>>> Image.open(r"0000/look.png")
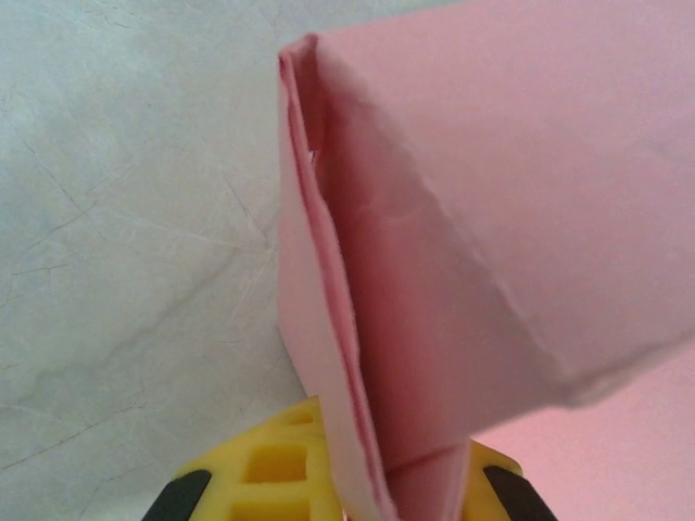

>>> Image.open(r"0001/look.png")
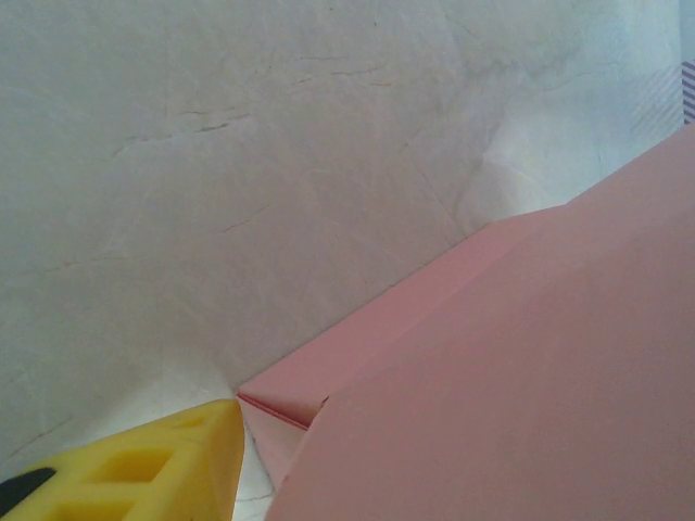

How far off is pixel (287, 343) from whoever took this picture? 13.1 cm
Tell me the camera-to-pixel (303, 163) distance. 13.6 cm
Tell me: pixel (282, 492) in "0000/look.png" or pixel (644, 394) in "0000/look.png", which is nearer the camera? Pixel (282, 492) in "0000/look.png"
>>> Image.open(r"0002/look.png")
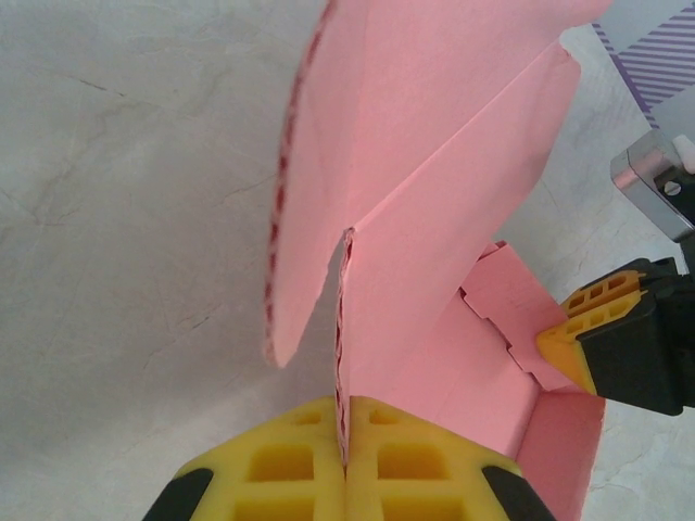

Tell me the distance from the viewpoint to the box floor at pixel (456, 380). 23.4 cm
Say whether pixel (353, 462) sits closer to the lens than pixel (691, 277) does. Yes
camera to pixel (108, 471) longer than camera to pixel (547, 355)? No
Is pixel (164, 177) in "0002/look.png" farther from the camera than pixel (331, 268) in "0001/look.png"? Yes
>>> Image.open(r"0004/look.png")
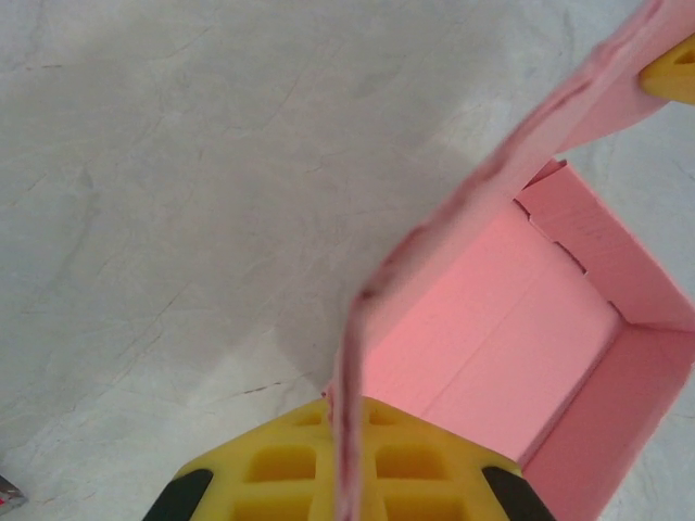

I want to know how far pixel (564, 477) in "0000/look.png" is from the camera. 14.6 cm
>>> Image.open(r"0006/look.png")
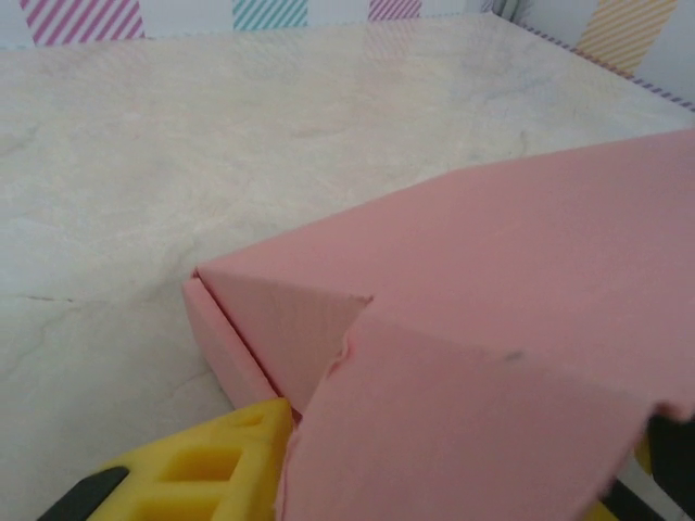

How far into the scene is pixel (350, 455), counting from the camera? 5.4 cm
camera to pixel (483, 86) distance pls 40.6 cm
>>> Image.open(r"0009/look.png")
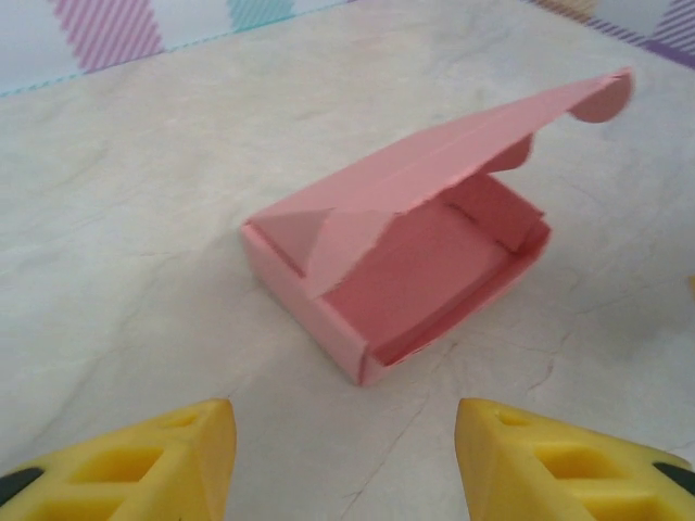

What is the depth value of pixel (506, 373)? 23.5 cm
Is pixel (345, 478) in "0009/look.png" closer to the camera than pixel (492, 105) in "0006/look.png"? Yes
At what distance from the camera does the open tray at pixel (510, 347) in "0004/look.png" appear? 22.4 cm
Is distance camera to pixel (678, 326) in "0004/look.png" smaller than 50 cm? Yes
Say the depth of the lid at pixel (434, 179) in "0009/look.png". 14.0 cm
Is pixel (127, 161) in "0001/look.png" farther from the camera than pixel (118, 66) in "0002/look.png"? No
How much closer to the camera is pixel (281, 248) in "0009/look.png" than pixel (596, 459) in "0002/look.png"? 5.4 cm
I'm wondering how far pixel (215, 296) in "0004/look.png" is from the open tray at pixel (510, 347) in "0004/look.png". 15.4 cm
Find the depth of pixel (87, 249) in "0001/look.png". 9.6 cm
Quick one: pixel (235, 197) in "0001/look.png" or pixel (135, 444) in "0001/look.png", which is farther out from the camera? Pixel (235, 197) in "0001/look.png"
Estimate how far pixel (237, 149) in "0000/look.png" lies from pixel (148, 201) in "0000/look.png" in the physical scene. 3.2 cm
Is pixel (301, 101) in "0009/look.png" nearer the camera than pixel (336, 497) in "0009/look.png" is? No
